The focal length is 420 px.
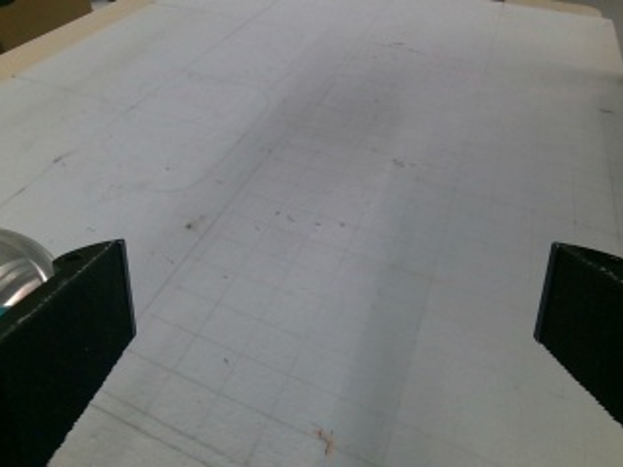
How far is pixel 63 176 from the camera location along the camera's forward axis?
26.9 centimetres

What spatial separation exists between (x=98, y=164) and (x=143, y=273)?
0.351 feet

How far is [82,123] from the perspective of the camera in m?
0.311

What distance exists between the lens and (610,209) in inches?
10.80

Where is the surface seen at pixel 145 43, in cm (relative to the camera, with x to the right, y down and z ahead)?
(-16.7, -19.0, 41.5)

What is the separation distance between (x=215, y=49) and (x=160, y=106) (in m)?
0.112

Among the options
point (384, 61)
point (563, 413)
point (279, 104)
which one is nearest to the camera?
point (563, 413)

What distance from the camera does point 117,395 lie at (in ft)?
0.567

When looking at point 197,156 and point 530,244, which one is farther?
point 197,156

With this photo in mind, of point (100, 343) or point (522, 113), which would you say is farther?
point (522, 113)

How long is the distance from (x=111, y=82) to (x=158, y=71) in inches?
1.67

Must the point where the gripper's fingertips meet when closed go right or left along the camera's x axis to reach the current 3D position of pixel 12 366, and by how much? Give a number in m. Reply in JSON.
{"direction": "left", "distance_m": 0.045}

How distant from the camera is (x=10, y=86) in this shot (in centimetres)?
34.6

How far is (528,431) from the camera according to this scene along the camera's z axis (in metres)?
0.175

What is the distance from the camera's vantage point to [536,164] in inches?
11.99

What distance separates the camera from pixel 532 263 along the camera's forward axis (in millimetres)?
238

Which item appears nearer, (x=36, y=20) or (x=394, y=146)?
(x=394, y=146)

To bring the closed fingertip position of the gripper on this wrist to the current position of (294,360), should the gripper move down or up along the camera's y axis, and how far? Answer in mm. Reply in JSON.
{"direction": "down", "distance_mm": 50}

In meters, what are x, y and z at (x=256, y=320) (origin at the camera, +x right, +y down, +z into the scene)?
(-0.027, 0.042, 0.203)

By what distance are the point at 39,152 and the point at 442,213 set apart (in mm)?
275

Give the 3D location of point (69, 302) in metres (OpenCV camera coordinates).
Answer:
(-0.040, 0.012, 0.068)

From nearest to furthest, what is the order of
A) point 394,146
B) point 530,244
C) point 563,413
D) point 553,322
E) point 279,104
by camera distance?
point 553,322 → point 563,413 → point 530,244 → point 394,146 → point 279,104

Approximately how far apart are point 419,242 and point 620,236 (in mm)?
122

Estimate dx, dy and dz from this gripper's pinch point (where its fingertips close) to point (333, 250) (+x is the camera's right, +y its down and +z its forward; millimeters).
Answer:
(8, 2, 124)

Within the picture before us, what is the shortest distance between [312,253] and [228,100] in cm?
17.8

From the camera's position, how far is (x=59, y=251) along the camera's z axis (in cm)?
22.5

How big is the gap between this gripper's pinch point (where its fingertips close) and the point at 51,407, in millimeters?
70
